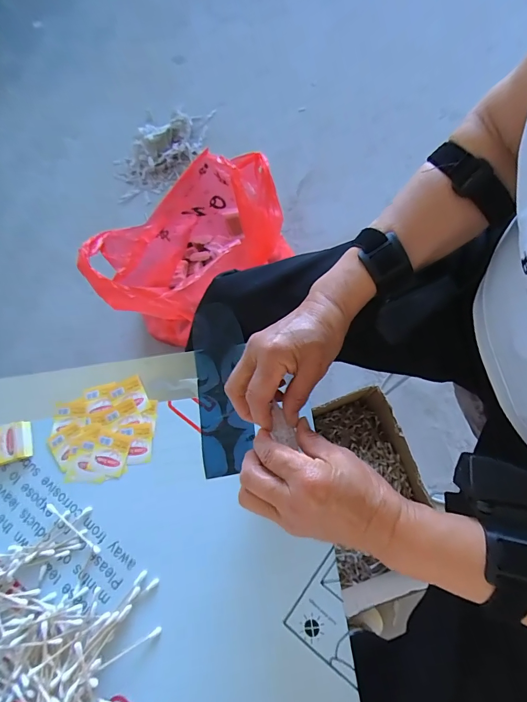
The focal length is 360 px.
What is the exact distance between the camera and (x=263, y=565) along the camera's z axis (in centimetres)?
36.2

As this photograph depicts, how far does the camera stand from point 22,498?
39.9cm

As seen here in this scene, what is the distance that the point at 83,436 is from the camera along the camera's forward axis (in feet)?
1.357

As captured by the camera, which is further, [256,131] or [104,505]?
[256,131]

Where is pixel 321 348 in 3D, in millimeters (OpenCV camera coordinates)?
(48, -2, 300)

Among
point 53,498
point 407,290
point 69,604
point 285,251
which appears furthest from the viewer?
point 285,251

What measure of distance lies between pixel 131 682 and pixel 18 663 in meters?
0.107

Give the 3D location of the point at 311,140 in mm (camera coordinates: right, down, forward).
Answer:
(141, -614, 1063)

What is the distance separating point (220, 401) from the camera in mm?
415

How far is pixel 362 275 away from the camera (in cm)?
30.7

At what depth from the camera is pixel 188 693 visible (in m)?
0.327

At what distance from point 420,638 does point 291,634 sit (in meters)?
0.172

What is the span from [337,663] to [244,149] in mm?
1242

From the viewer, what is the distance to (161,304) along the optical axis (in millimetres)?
695

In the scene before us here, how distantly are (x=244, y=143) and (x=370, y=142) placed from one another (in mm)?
389

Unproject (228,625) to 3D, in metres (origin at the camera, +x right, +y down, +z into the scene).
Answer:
(-0.033, 0.262, 0.343)

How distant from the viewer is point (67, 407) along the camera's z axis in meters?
0.428

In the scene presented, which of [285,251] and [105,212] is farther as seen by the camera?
[105,212]

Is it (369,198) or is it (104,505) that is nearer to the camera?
(104,505)

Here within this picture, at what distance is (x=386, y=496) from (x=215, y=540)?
0.197 m

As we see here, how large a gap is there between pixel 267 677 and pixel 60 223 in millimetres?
1221

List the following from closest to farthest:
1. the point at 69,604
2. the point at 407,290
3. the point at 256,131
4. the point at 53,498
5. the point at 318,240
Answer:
the point at 407,290 < the point at 69,604 < the point at 53,498 < the point at 318,240 < the point at 256,131

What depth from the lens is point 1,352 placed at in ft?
3.285
